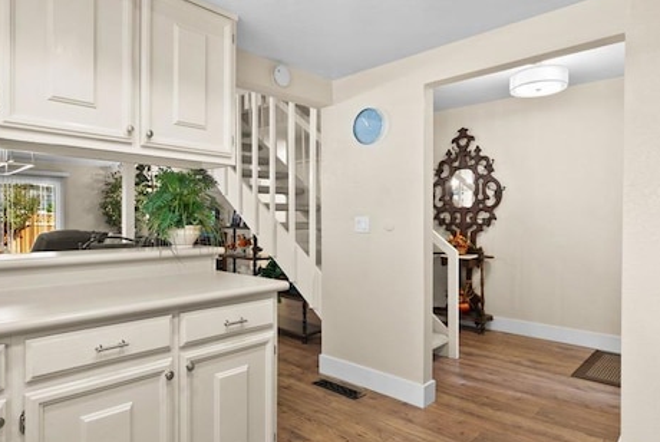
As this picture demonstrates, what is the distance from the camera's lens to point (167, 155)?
1899 mm

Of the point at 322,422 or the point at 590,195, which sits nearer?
the point at 322,422

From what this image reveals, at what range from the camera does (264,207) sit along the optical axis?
4070 millimetres

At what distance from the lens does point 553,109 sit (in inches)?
174

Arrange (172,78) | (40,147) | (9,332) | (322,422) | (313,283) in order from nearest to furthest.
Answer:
(9,332)
(40,147)
(172,78)
(322,422)
(313,283)

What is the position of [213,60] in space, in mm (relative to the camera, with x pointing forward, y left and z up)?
(2042, 592, 801)

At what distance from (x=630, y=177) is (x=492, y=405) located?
1.65 m

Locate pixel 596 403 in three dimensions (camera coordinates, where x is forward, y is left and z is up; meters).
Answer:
(3.03, -1.72, -1.20)

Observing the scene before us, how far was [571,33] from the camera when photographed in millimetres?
2280

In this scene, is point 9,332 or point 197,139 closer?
point 9,332

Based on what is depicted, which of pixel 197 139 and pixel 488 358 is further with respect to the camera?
pixel 488 358

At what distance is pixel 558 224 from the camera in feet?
14.6

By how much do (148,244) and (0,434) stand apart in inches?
43.2

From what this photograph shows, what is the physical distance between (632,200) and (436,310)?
9.81 ft

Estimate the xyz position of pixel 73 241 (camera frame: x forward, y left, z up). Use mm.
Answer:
(3401, 2216, -179)

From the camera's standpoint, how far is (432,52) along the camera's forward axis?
2.76 meters

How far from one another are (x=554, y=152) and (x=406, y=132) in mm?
2265

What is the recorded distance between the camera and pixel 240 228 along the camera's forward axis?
508 cm

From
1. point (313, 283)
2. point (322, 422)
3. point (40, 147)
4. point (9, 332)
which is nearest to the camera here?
point (9, 332)

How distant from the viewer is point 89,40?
160cm

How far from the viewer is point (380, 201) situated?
3052mm

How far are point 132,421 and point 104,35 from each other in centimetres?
152

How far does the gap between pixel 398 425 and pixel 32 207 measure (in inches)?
280
